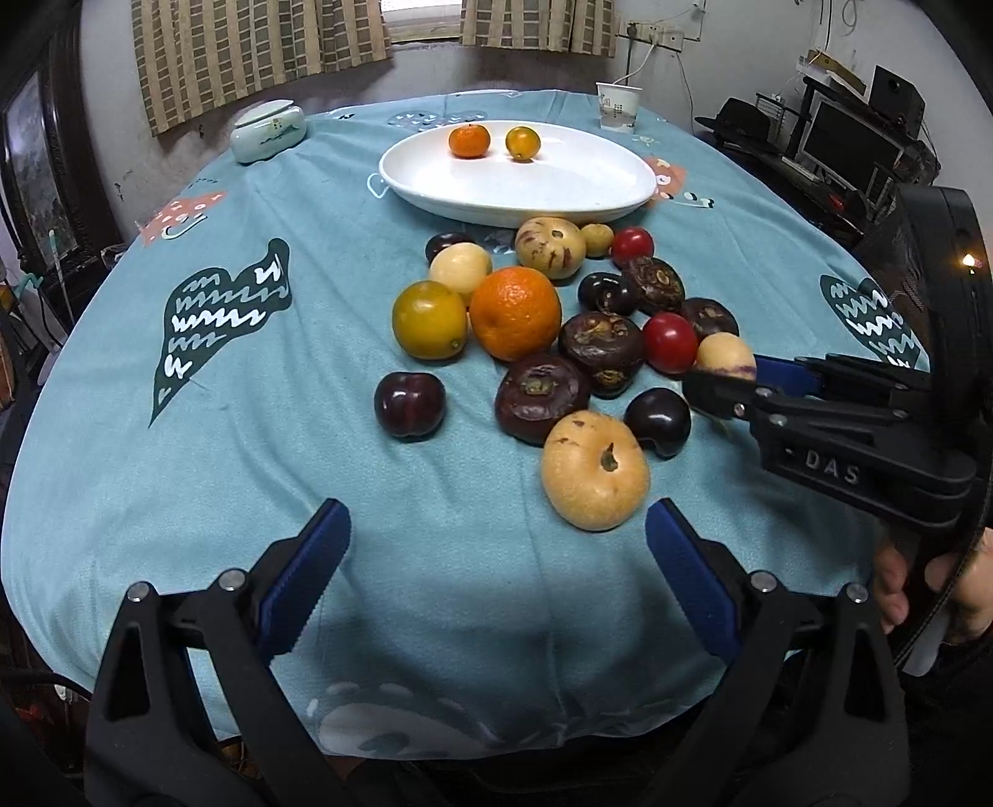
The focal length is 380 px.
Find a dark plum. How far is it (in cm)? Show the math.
Pixel: (410, 405)
Edge pixels: (373, 406), (445, 406)
Size in pixels = 445 - 373 = 72 px
Actual size ≈ 3.2 cm
Distance = focal length * actual size / size in pixels = 380 * 3.2 / 72 = 16.9 cm
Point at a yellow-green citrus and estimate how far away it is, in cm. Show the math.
Pixel: (430, 318)
Edge pixels: (430, 280), (430, 360)
Size in pixels = 360 - 280 = 80 px
Actual size ≈ 4.0 cm
Distance = focal length * actual size / size in pixels = 380 * 4.0 / 80 = 19.0 cm
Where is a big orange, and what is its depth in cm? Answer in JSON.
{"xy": [516, 312], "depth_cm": 16.9}
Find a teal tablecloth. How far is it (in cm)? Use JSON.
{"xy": [187, 472], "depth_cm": 14.9}
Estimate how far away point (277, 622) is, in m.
0.062
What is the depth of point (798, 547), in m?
0.124
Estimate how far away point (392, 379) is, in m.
0.162
